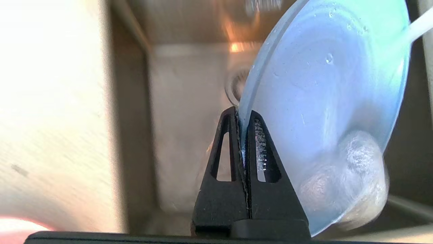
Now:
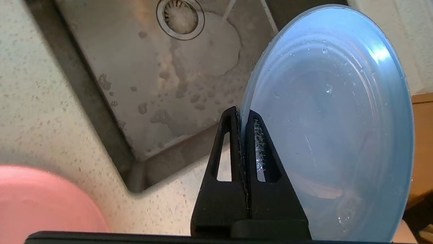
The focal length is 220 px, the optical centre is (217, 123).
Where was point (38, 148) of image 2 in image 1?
[71, 208]
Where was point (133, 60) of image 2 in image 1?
[190, 115]
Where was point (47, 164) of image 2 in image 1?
[73, 223]
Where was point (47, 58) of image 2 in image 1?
[107, 133]
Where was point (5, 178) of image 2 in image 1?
[39, 227]
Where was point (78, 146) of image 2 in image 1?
[102, 216]
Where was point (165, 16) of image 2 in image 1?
[235, 82]
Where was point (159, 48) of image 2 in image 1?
[218, 110]
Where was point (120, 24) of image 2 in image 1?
[191, 80]
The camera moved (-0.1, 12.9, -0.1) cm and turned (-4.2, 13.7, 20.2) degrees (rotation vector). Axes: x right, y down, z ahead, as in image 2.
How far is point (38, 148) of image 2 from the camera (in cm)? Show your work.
Same point in image 1: (71, 208)
Lens distortion: small
With the camera's turn undone = (71, 208) rotated by (4.2, -13.7, -20.2) degrees = (34, 266)
Parallax in y = 266 - 148 = 118 px
Pixels from centre = 266 - 123 = 143 px
Depth = (focal length * move down - pixels from centre * move ahead) / parallax = (220 * 12.9 - 143 * (-0.1)) / 118 = (2838 - (-14.3)) / 118 = 2852.3 / 118 = 24.2 cm
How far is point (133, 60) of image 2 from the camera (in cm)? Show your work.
Same point in image 1: (190, 115)
Lens distortion: small
With the camera's turn undone = (190, 115) rotated by (4.2, -13.7, -20.2) degrees = (131, 118)
Parallax in y = 118 - 60 = 58 px
Pixels from centre = 118 - 123 = -5 px
Depth = (focal length * move down - pixels from centre * move ahead) / parallax = (220 * 12.9 - (-5) * (-0.1)) / 58 = (2838 - 0.5) / 58 = 2837.5 / 58 = 48.9 cm
